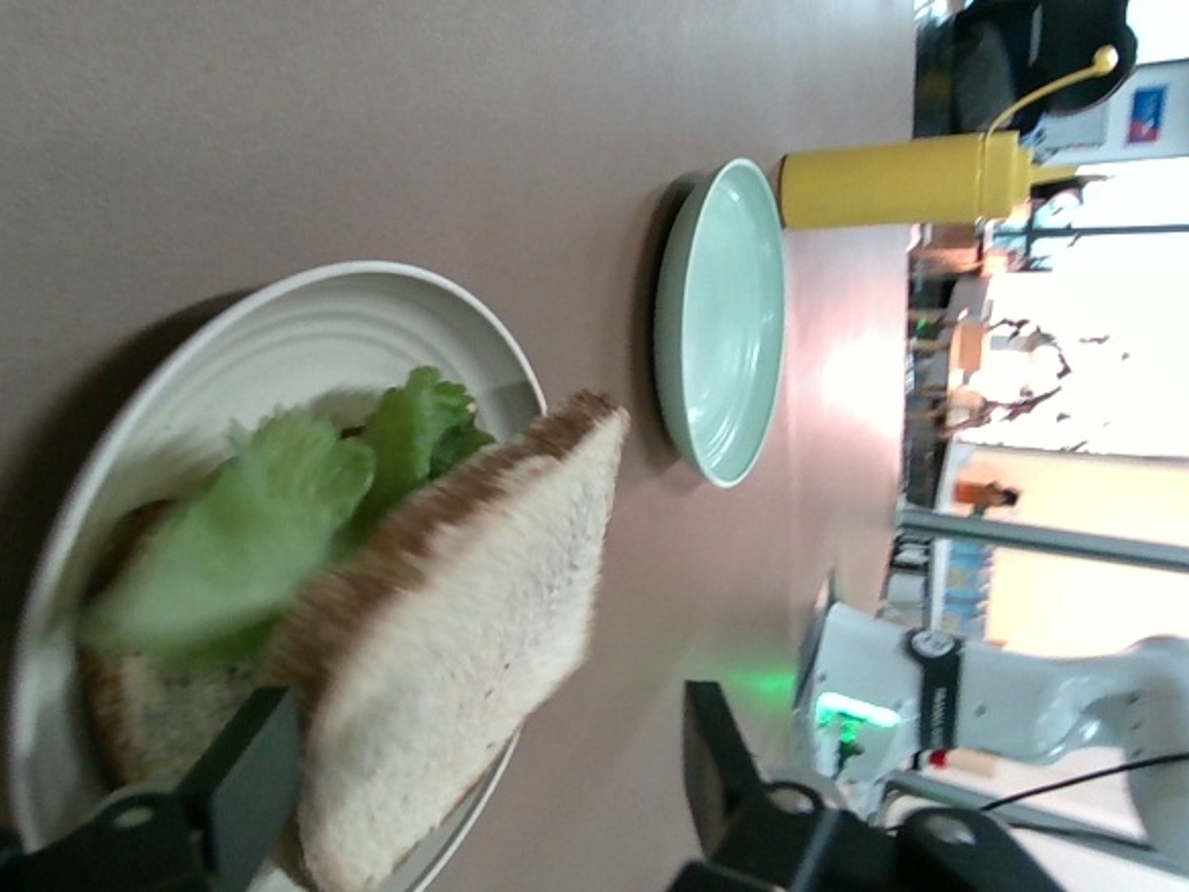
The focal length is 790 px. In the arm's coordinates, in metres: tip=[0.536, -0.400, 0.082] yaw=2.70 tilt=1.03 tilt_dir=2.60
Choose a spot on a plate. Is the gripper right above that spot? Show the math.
Plate: pixel (336, 332)
Going straight down, the gripper lands at: (400, 679)
Gap right in the image ≈ 0.041 m (as if seen from straight overhead; perspective puts the point's pixel left of the landing spot)
Gap up in the image ≈ 0.074 m
Image right, in the arm's axes = (cos(yaw), sin(yaw)) = (cos(2.70), sin(2.70)) = (-0.904, 0.427)
Image up, in the arm's axes = (-sin(yaw), cos(yaw)) = (-0.427, -0.904)
Move = gap right × image right + gap up × image up = 0.041 × (-0.904, 0.427) + 0.074 × (-0.427, -0.904) = (-0.069, -0.049) m
Target = tip + move = (0.536, -0.400) + (-0.069, -0.049) = (0.467, -0.449) m
Distance to move = √((-0.069)² + (-0.049)²) = 0.085 m
Lined up (within 0.02 m)? 0.085 ≥ 0.02, so no
